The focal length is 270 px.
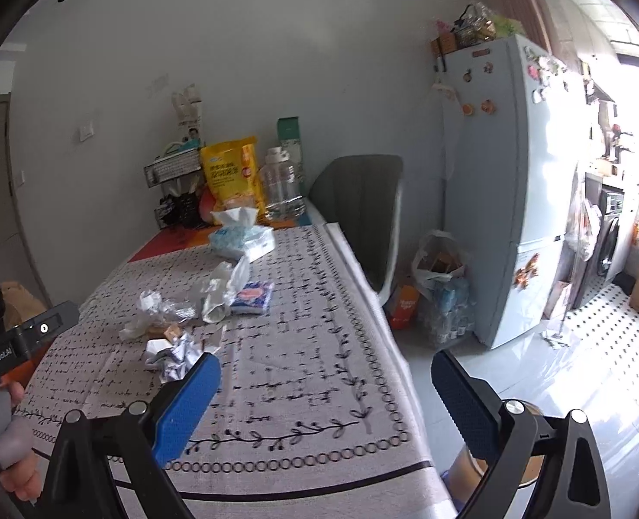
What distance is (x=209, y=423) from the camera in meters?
0.22

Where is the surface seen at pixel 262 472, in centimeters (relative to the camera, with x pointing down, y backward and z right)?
(18.2, -17.1, -5.1)

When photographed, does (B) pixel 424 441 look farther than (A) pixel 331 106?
No

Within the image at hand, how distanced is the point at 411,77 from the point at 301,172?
740 millimetres

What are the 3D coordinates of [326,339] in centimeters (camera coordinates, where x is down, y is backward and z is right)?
(10.1, -32.6, 0.9)

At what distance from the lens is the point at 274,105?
1020mm

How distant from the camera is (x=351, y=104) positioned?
1063mm

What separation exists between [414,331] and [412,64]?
4.572ft

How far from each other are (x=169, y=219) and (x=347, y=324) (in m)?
0.99

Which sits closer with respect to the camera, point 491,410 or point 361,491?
point 491,410

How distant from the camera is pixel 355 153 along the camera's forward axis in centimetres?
116.4

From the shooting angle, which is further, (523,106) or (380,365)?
(523,106)

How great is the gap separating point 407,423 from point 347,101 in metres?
1.22

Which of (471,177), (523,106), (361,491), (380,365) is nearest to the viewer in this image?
(361,491)

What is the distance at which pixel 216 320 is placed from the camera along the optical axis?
1.255ft

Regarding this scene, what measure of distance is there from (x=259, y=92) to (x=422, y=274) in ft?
3.61

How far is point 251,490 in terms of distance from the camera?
154 millimetres

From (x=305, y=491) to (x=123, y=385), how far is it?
0.28 m

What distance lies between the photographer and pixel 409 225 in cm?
133.1

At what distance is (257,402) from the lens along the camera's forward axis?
244 millimetres

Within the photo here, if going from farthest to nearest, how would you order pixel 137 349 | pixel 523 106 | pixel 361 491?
pixel 523 106 > pixel 137 349 > pixel 361 491

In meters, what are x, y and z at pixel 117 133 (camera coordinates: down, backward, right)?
(-0.636, -0.905, -0.981)

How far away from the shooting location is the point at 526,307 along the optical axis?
1.01 m
